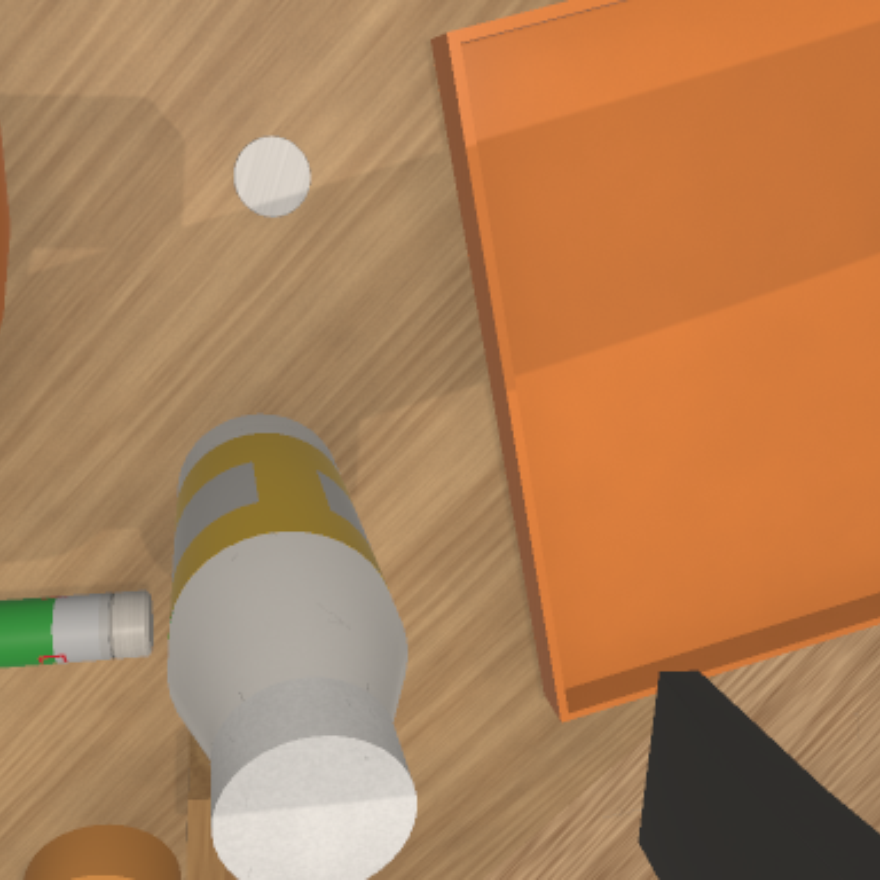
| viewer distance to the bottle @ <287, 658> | 5.0 inches |
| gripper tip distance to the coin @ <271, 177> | 5.6 inches |
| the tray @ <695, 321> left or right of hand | right |
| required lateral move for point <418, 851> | right |
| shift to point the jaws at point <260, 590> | left by 0.3 inches and up by 0.1 inches |
